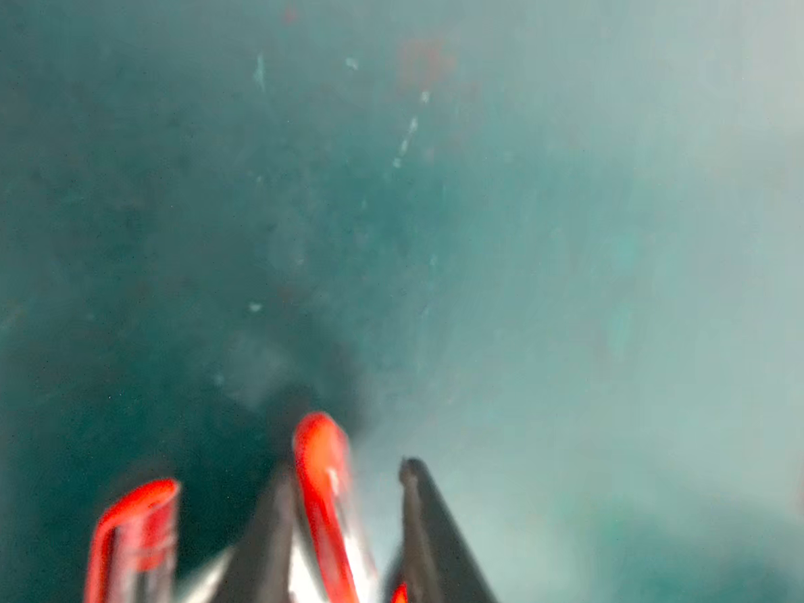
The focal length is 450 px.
[request] The blurred cap @ (321, 476): lateral and vertical shift needed to align the TCP?
[reply] left: 0.005 metres, up: 0.002 metres
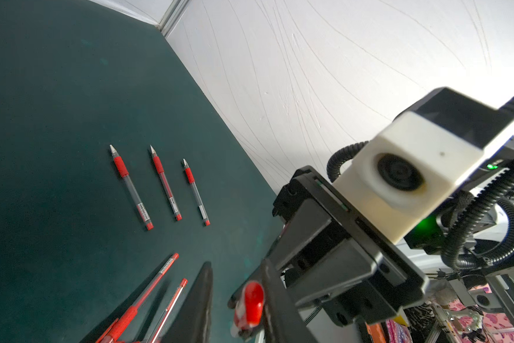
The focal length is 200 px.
[request] The cap @ (249, 305): lateral and vertical shift needed to align the TCP?
[reply] right: 0.005 metres, down: 0.002 metres
